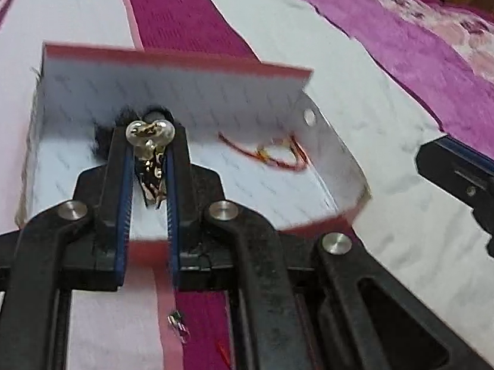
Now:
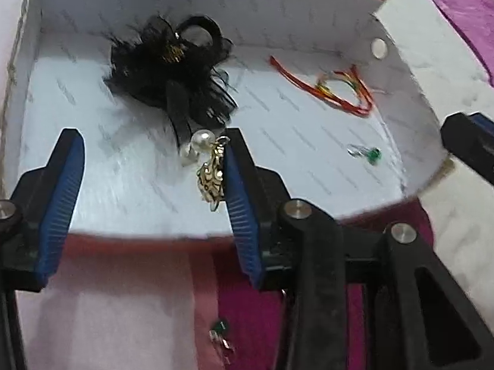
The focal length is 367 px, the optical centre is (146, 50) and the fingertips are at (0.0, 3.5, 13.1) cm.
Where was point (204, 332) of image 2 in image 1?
[165, 319]
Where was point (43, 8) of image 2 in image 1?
[45, 104]
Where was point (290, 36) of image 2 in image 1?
[234, 115]
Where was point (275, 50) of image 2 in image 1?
[223, 127]
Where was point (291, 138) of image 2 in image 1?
[233, 191]
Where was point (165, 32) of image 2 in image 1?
[133, 119]
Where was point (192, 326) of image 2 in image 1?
[156, 315]
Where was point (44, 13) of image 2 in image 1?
[46, 108]
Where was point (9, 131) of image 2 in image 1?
[28, 186]
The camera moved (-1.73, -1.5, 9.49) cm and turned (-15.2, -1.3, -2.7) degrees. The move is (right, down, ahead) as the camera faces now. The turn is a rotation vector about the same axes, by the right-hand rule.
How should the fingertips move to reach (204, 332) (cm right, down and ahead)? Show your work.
Match in image 1: (165, 319)
Lens distortion: noticeable, but triangulation still works here
Without the rotation = (165, 319) rotated by (15.2, 1.3, 2.7) degrees = (161, 192)
Shift in y = 192 - 332 = -140 px
Pixels from centre = 192 - 50 = 142 px
Depth = (focal length * move down - pixels from centre * move ahead) / shift = (367 * (-1.5) - 142 * 9.49) / (-140) = (-550.5 - 1347.58) / (-140) = -1898.08 / (-140) = 13.6 cm
Right of the camera ~ 2.8 cm
Down from the camera ~ 13.6 cm
From the fingertips = (right, down, depth) - fingertips = (2.8, 13.6, 13.6) - (0.0, 3.5, 13.1) = (2.8, 10.1, 0.5) cm
Between the fingers? no
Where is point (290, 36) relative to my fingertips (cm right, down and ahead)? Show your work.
Match in image 1: (234, 115)
Lens distortion: too large to triangulate
Depth ~ 28.3 cm
Right of the camera ~ 11.8 cm
Down from the camera ~ -1.1 cm
From the fingertips = (right, down, depth) - fingertips = (11.8, -1.1, 28.3) - (0.0, 3.5, 13.1) = (11.8, -4.6, 15.2) cm
Between the fingers? no
